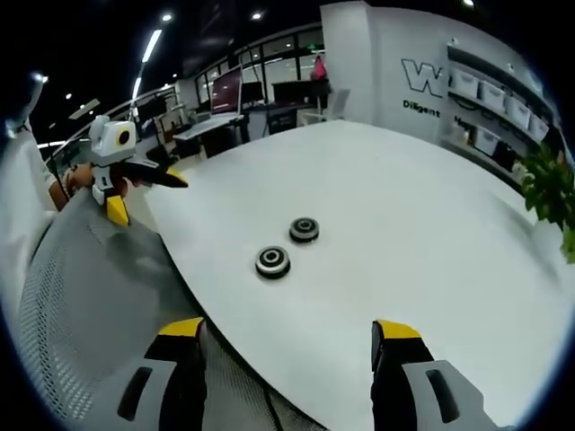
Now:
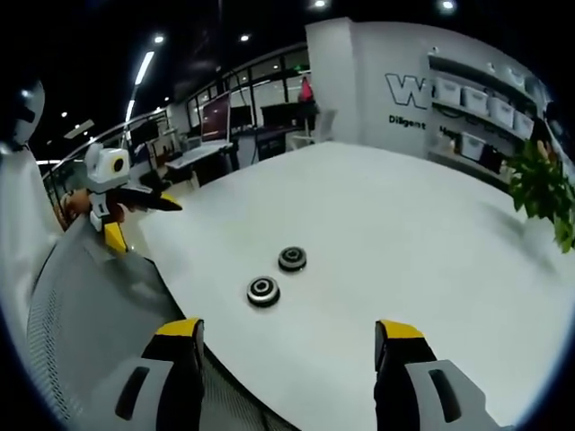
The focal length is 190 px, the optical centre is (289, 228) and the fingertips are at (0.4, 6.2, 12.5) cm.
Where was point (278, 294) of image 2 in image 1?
[288, 265]
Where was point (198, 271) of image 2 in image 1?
[204, 244]
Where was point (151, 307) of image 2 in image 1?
[156, 281]
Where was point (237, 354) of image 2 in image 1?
[243, 329]
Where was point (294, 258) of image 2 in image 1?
[306, 229]
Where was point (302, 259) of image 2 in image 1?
[314, 230]
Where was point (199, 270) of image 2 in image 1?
[206, 243]
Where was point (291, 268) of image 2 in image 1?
[303, 239]
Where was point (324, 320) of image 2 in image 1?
[335, 295]
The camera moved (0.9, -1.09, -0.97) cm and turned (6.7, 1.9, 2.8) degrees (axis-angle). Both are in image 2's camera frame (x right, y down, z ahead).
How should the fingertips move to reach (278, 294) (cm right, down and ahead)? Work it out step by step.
Same point in image 1: (288, 265)
Lens distortion: small
With the camera's turn undone = (288, 265) rotated by (-6.7, -1.9, -2.8) degrees = (284, 289)
Parallax in x = 284 - 278 = 6 px, too small to triangulate
Estimated depth ≈ 24.2 cm
Right of the camera ≈ -1.5 cm
Down from the camera ≈ 8.7 cm
Offset = (right, down, depth) - fingertips = (-1.5, 8.7, 24.2) - (0.4, 6.2, 12.5) = (-1.9, 2.5, 11.7) cm
Would closing now pinch that exact spot? no
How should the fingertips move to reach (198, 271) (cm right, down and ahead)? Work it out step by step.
Same point in image 1: (204, 244)
Lens distortion: small
With the camera's turn undone = (204, 244) rotated by (-6.7, -1.9, -2.8) degrees = (196, 272)
Parallax in x = 196 - 198 = -2 px, too small to triangulate
Estimated depth ≈ 29.3 cm
Right of the camera ≈ -15.7 cm
Down from the camera ≈ 7.4 cm
Offset = (right, down, depth) - fingertips = (-15.7, 7.4, 29.3) - (0.4, 6.2, 12.5) = (-16.1, 1.2, 16.8) cm
Would closing now pinch that exact spot? no
